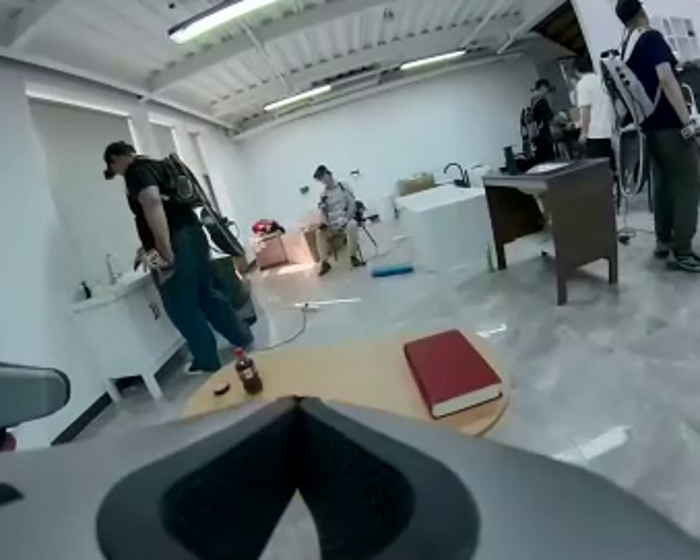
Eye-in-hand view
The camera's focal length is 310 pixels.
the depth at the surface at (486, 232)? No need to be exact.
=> 2.8 meters
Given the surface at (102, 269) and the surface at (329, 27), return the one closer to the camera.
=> the surface at (102, 269)
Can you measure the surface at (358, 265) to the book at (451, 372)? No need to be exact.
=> 3.0 meters
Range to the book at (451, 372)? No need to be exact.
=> 0.8 meters
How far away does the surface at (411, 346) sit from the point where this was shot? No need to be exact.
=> 0.9 meters
